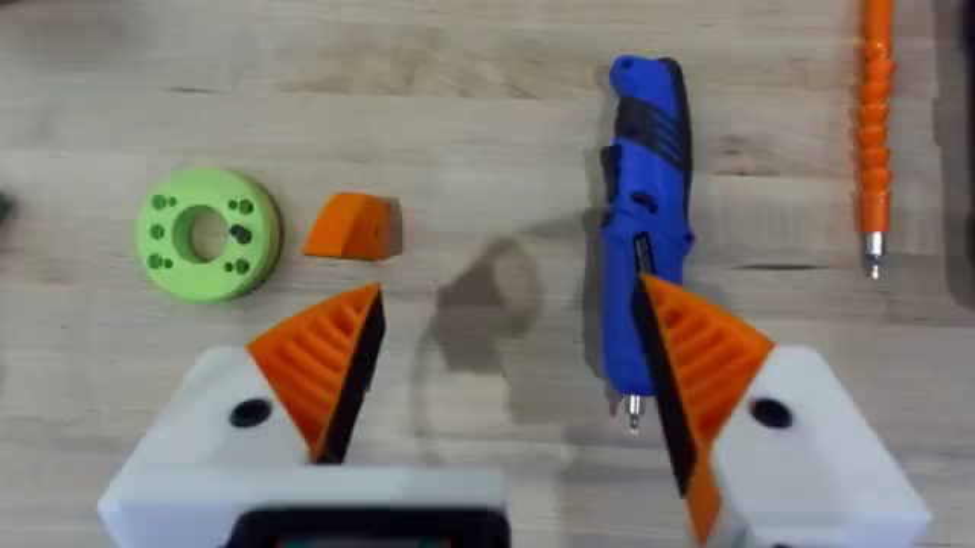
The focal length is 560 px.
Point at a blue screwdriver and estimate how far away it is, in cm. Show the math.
Location: (643, 229)
Edges: (600, 243), (692, 243)
Apparent span = 692 - 600 = 92 px
True span ~ 5.5 cm
Depth = focal length * true span / apparent span = 560 * 5.5 / 92 = 33.5 cm
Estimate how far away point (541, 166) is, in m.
0.370
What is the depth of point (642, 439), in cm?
36.6
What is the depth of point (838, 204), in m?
0.363
